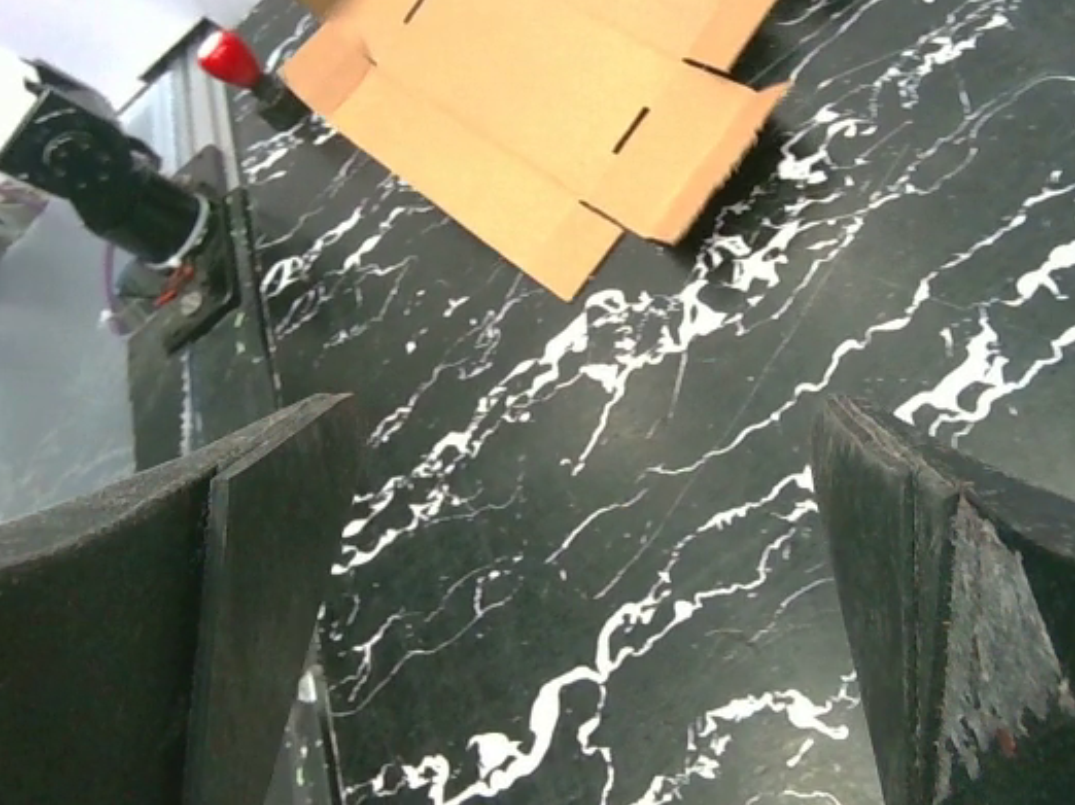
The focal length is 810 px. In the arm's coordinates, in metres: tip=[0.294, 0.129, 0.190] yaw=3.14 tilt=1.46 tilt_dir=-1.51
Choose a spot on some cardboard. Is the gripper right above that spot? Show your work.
Cardboard: pixel (528, 56)
Going straight down, the gripper lands at: (830, 602)
Error right in the picture ≈ -0.120 m
Error up in the picture ≈ 0.312 m
Picture right, in the arm's axes = (cos(yaw), sin(yaw)) = (cos(3.14), sin(3.14)) = (-1.000, 0.002)
Picture up, in the arm's axes = (-sin(yaw), cos(yaw)) = (-0.002, -1.000)
Move = error right × picture right + error up × picture up = -0.120 × (-1.000, 0.002) + 0.312 × (-0.002, -1.000) = (0.119, -0.312) m
Target = tip + move = (0.294, 0.129) + (0.119, -0.312) = (0.413, -0.183) m
Length of the move = √(0.119² + (-0.312)²) = 0.334 m
Lined up (within 0.02 m)? 0.334 ≥ 0.02, so no
